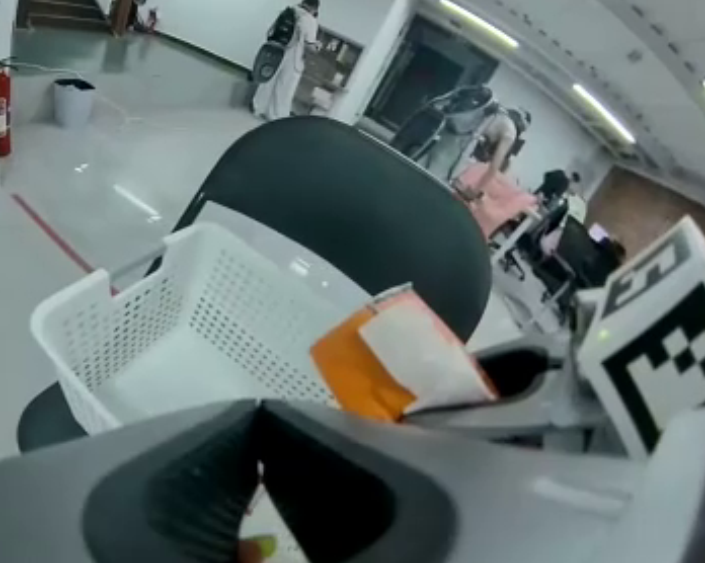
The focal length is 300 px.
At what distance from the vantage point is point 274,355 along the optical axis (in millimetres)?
422

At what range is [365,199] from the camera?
1.360 feet

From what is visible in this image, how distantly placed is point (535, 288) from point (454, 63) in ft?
13.325

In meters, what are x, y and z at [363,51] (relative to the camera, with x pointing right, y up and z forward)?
(0.296, 2.750, 3.200)

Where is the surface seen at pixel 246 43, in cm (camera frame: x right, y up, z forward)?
(-124.8, 325.3, 324.3)

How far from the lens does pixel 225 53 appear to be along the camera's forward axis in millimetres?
3321

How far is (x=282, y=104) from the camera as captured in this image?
2.948 meters

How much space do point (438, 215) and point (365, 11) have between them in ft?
13.354

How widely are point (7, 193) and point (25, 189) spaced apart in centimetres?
8.3

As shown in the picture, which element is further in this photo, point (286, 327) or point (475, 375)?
point (286, 327)

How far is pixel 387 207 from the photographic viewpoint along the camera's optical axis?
41.8cm

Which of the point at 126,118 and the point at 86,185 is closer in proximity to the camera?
the point at 86,185

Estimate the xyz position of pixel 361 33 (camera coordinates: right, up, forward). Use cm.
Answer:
(30.1, 298.9, 312.9)

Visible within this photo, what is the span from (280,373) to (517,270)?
4.282 metres

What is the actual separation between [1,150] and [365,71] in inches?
161.22

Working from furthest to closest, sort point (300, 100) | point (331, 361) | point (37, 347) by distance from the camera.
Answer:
point (300, 100) → point (37, 347) → point (331, 361)

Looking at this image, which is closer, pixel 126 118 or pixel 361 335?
pixel 361 335

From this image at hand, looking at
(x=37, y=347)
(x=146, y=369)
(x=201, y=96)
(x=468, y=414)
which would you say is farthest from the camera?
(x=201, y=96)

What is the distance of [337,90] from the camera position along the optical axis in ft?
11.269

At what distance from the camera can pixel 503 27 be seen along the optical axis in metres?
3.449

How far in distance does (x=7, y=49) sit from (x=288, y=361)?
1.682 m

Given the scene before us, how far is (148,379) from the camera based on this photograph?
0.353 m

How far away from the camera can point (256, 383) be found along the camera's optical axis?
0.455 m
